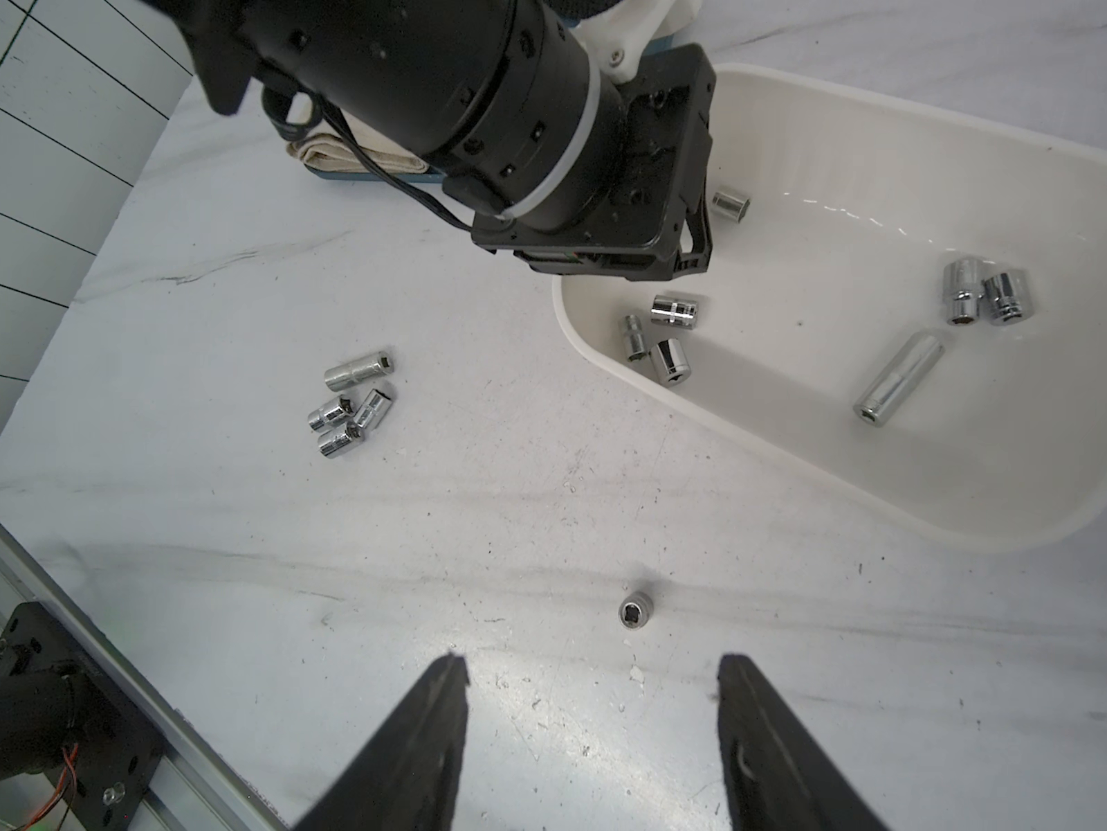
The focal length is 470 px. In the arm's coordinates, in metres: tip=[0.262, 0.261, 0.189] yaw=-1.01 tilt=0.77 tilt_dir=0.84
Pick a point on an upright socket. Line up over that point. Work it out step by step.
Upright socket: at (638, 611)
Going straight down, the gripper lands at: (676, 601)
Gap right in the picture ≈ -0.019 m
Gap up in the picture ≈ -0.004 m
Picture right, in the arm's axes = (cos(yaw), sin(yaw)) = (cos(-1.01), sin(-1.01)) = (0.532, -0.847)
Picture up, in the arm's axes = (-sin(yaw), cos(yaw)) = (0.847, 0.532)
Move = gap right × picture right + gap up × picture up = -0.019 × (0.532, -0.847) + (-0.004) × (0.847, 0.532) = (-0.013, 0.014) m
Goal = tip + move = (0.262, 0.261) + (-0.013, 0.014) = (0.249, 0.275) m
Length of the move = √((-0.013)² + 0.014²) = 0.019 m
Already lined up (within 0.02 m)? 0.019 < 0.02, so yes
